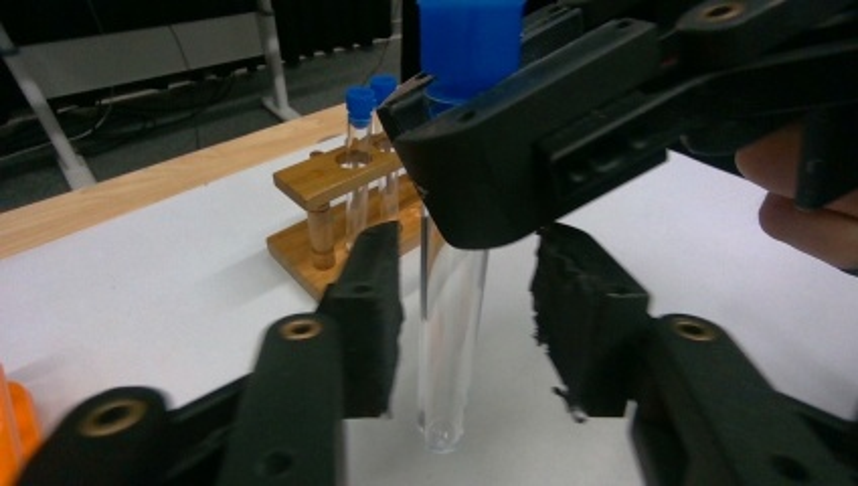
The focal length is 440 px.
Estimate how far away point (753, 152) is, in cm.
11.6
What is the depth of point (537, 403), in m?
0.247
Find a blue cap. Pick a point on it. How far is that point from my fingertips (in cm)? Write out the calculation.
Where the fingertips would meet: at (466, 273), depth ≈ 11.4 cm
Blue cap: at (468, 27), depth ≈ 6.1 cm
Ahead = object depth − fingertip depth = 6.1 − 11.4 = -5.3 cm
Right of the fingertips ≈ -0.4 cm
Down from the fingertips ≈ -3.8 cm
Straight-line distance = √(ahead² + right² + down²) = √((-5.3)² + (-0.4)² + (-3.8)²) = 6.5 cm
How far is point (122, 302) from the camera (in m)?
0.286
